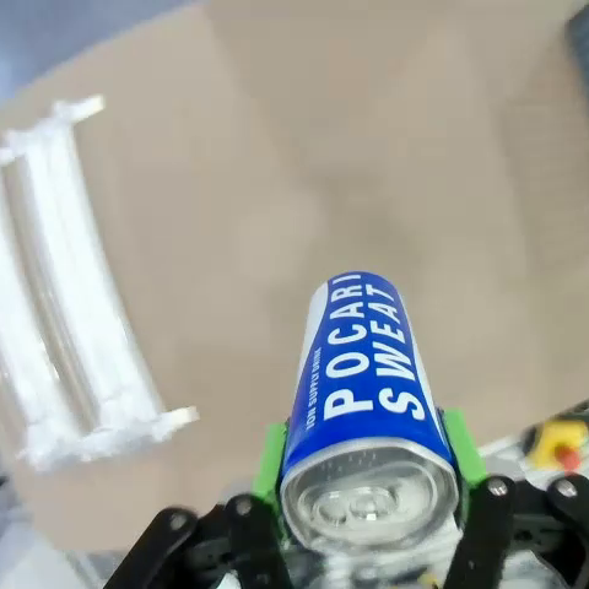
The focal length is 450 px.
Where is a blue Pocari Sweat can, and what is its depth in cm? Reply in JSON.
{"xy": [368, 481], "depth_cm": 11.7}
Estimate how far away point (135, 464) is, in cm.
46.5
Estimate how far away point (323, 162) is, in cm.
43.1
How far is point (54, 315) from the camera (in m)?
0.423
